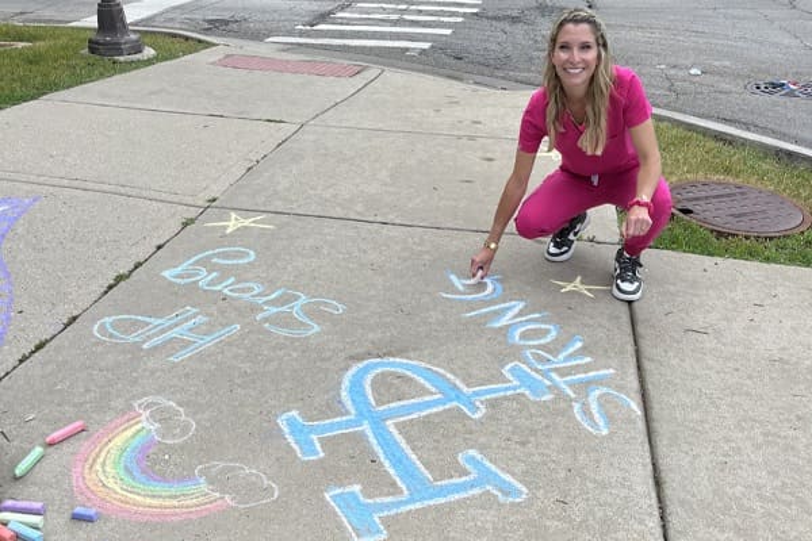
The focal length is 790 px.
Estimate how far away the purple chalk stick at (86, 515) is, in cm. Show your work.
Edges: (71, 512), (98, 516)
Real size: about 7.8 cm
Size in pixels = sqrt((98 - 71)^2 + (516 - 512)^2) = 27 px
Depth = focal length * real size / size in pixels = 790 * 7.8 / 27 = 228.2 cm
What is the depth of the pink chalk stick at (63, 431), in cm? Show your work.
Edges: (44, 443), (85, 423)
Real size: about 14.6 cm
Size in pixels = sqrt((85 - 44)^2 + (443 - 423)^2) = 46 px
Depth = focal length * real size / size in pixels = 790 * 14.6 / 46 = 250.7 cm
